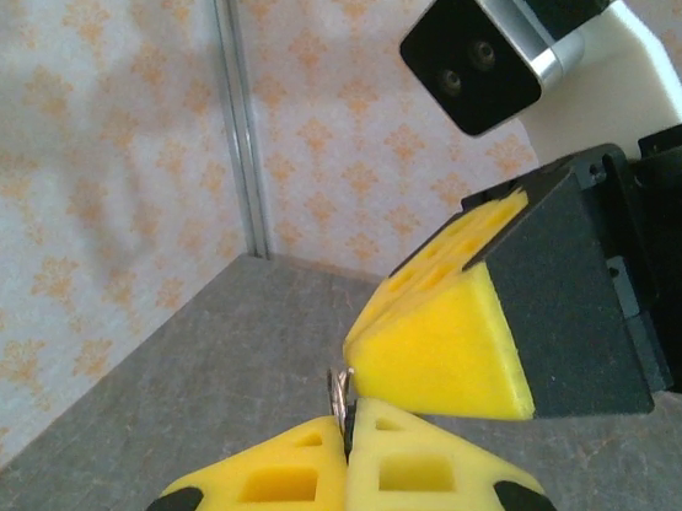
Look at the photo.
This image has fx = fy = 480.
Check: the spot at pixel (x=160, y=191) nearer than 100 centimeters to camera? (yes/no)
Yes
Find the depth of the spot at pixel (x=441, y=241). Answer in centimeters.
14.1 centimeters
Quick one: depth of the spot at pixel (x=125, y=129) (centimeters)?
59.8 centimeters
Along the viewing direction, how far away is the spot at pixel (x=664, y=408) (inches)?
21.2 inches
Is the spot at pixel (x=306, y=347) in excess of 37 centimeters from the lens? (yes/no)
Yes
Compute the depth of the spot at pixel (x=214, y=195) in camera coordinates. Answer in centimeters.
77.7 centimeters
